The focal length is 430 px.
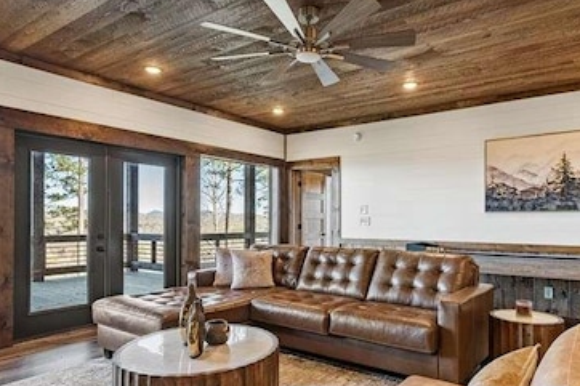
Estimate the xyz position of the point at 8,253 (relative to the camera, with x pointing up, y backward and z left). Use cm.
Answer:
(-58, -421, 261)

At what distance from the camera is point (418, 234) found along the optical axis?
5.81 metres

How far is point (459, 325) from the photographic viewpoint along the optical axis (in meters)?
2.96

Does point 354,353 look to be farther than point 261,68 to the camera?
No

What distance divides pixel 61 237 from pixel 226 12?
2994 mm

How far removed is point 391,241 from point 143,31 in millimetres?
4083

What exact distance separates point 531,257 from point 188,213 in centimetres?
407

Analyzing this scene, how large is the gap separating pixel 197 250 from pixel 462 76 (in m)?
3.86

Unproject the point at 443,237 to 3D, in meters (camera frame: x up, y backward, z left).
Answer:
(-0.60, -5.58, -2.03)

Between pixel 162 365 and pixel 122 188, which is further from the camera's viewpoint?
pixel 122 188

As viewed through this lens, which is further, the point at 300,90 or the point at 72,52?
the point at 300,90

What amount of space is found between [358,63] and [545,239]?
3.30m

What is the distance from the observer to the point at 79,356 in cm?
390

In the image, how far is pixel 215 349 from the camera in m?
2.53

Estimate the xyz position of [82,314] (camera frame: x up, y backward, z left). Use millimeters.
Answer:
(-1320, -4783, 2214)

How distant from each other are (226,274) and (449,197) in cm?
301

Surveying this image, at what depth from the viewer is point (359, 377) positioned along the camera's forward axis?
3307 mm

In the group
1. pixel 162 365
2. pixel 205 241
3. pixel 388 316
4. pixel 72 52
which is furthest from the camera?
pixel 205 241

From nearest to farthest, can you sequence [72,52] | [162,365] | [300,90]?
[162,365]
[72,52]
[300,90]

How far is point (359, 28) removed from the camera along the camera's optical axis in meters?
3.45

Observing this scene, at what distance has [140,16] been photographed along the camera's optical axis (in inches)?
135

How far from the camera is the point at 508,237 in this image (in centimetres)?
504

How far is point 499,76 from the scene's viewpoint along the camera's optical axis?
453cm
